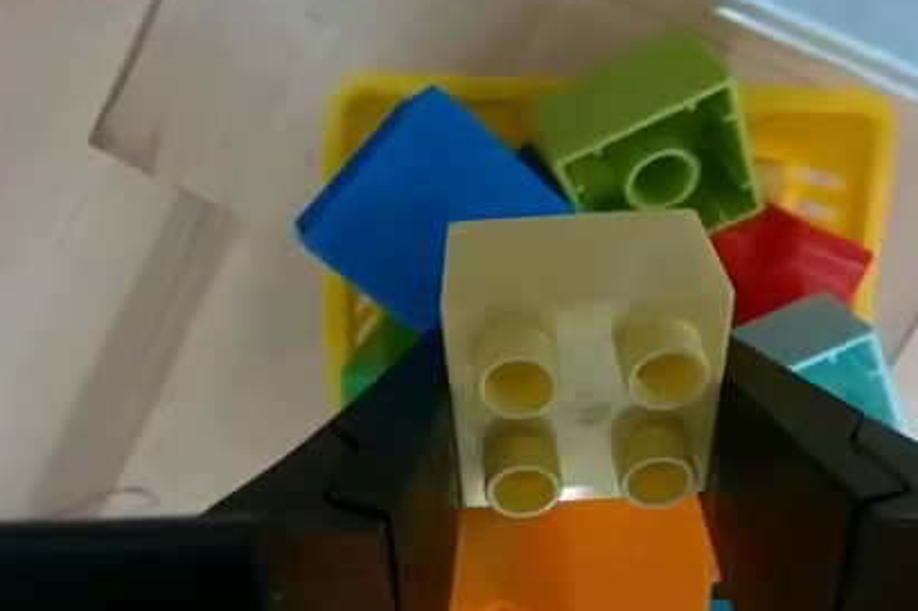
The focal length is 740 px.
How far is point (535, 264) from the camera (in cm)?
8.5
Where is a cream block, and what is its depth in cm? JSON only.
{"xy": [583, 294], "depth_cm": 8.1}
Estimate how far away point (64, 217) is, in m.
0.190
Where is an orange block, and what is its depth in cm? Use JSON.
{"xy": [598, 567], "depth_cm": 9.7}
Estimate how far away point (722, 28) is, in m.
0.195
